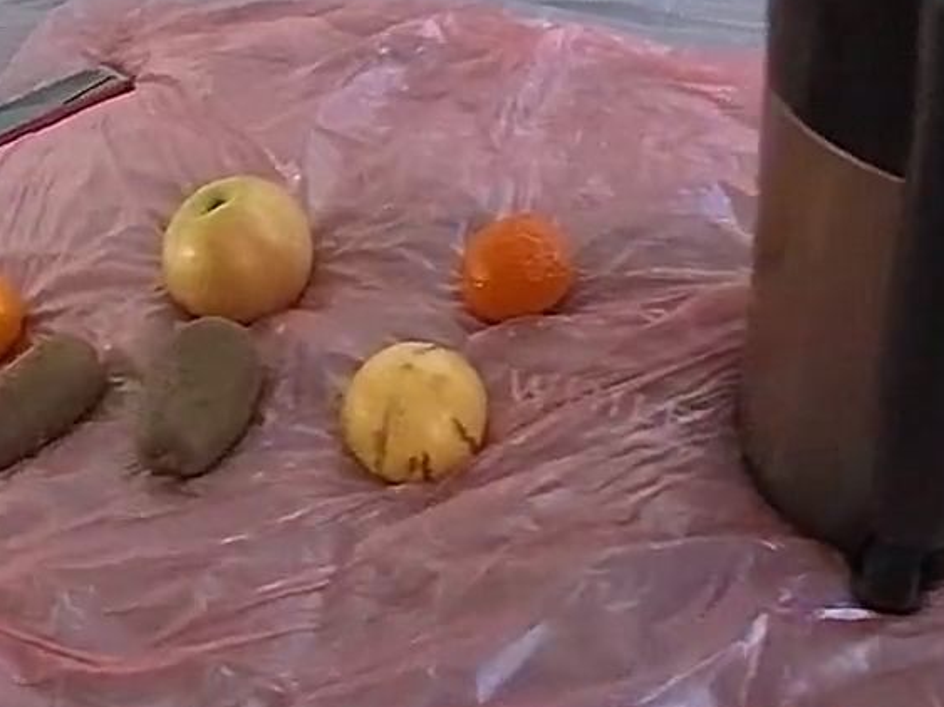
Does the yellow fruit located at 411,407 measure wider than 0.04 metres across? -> yes
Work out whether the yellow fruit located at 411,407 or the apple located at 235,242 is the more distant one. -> It's the apple.
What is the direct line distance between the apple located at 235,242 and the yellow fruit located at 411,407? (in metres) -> Just about 0.127 metres.
